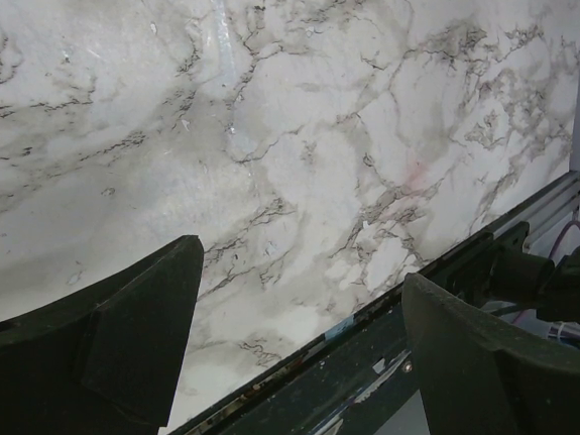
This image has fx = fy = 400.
can u tell if the marble at column 332, row 132 is left or right of gripper
A: right
B: left
A: right
What forward advance puts the fingertips level with the marble at column 332, row 132?
A: 14.9 centimeters
B: 26.7 centimeters
C: 47.8 centimeters
A: 14.9 centimeters
